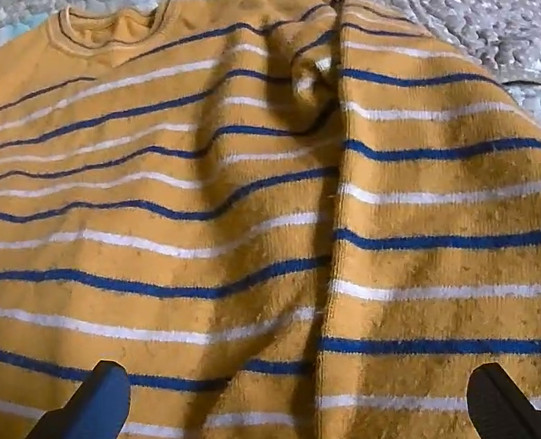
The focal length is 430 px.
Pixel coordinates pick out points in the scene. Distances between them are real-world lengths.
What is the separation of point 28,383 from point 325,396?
12.0 cm

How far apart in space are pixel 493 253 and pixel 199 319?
125 millimetres

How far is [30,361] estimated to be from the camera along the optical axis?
0.15 meters

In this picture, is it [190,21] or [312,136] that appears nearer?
[312,136]

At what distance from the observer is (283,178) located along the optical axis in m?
0.19

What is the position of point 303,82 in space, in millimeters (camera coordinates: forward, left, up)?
(207, -16, 69)

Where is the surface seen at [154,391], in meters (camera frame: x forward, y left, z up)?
(0.164, 0.049, -0.071)

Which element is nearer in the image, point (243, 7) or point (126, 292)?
point (126, 292)

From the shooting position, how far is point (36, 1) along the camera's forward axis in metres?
0.38

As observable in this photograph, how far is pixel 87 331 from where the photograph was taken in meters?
0.17

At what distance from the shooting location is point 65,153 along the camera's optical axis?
0.25m

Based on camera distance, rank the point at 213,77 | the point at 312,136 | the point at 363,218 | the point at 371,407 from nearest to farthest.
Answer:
the point at 371,407
the point at 363,218
the point at 312,136
the point at 213,77

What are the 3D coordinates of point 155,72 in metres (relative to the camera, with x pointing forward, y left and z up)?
(0.253, 0.073, 0.092)

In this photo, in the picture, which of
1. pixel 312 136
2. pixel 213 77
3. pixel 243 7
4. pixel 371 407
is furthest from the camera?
pixel 243 7

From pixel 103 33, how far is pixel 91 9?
0.06m

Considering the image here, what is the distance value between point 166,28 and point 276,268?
0.897 ft

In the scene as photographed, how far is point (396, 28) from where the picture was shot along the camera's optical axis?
8.69 inches

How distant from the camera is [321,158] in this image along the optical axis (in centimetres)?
19.1

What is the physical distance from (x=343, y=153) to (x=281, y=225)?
40 mm

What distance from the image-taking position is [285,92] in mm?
231

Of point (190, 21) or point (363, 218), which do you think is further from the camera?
point (190, 21)

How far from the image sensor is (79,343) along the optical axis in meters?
0.16
